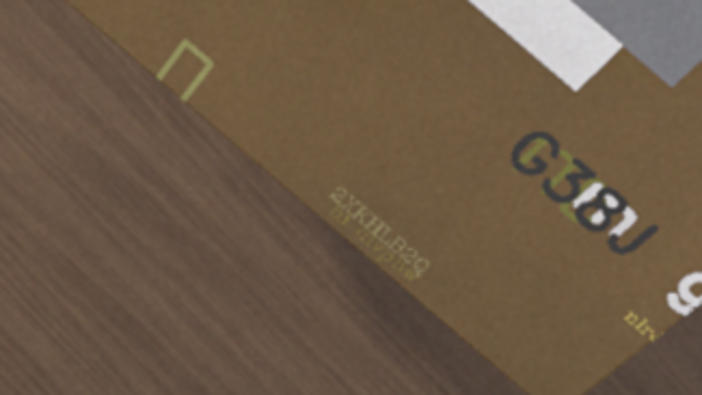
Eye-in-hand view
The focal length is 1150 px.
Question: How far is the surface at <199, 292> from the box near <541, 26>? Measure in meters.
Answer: 0.151

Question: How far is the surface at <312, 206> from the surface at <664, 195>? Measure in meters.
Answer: 0.066

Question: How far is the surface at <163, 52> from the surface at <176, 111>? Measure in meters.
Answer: 0.076

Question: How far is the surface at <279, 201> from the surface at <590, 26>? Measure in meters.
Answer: 0.122

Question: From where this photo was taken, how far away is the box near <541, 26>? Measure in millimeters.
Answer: 204

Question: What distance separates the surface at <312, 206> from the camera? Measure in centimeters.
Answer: 23.0

